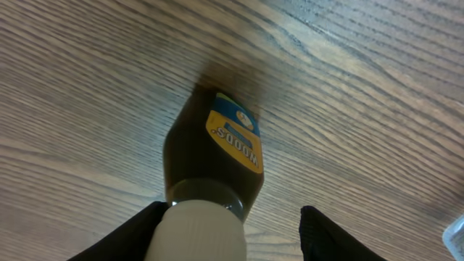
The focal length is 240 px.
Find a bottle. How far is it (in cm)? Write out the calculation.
Position in the image: (212, 153)
Opposite edges: (165, 172), (260, 188)
Apparent size = √((260 − 165)² + (188 − 172)²) = 96 px
Actual size ≈ 4.2 cm
Distance = focal length × actual size ÷ apparent size = 240 × 4.2 ÷ 96 = 10.5 cm
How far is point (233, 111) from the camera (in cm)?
13.5
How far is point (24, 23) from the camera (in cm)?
13.9
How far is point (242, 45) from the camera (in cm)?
13.8
